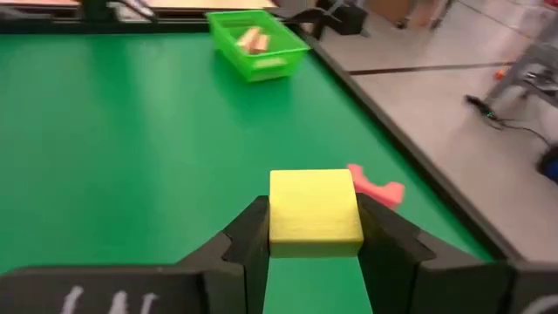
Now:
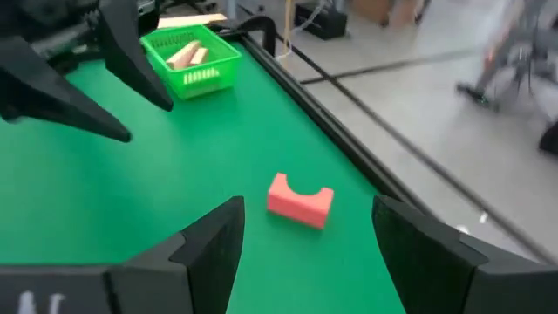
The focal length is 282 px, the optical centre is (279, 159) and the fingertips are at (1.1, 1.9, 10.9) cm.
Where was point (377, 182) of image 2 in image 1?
[430, 181]
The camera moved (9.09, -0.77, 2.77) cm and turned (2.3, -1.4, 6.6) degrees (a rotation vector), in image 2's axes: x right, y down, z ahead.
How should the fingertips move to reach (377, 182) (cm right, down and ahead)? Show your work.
Match in image 1: (430, 181)
Lens distortion: small
Corrected for the turn = (430, 181) rotated by (-2.3, 1.4, -6.6) degrees = (442, 175)
Disparity in x = 442 - 377 = 65 px
Pixels from centre = 442 - 279 = 163 px
Depth = (focal length * move right - pixels from centre * move ahead) / disparity = (282 * 9.09 - 163 * 2.77) / 65 = (2563.38 - 451.51) / 65 = 2111.87 / 65 = 32.5 cm
Right of the camera = (x - centre x) * depth / focal length = (377 - 279) * 32.5 / 282 = 11.3 cm
Down from the camera = (y - centre y) * depth / focal length = (182 - 159) * 32.5 / 282 = 2.7 cm
Offset = (right, down, depth) - fingertips = (11.3, 2.7, 32.5) - (1.1, 1.9, 10.9) = (10.2, 0.8, 21.6) cm
Would the fingertips close on that exact spot? no
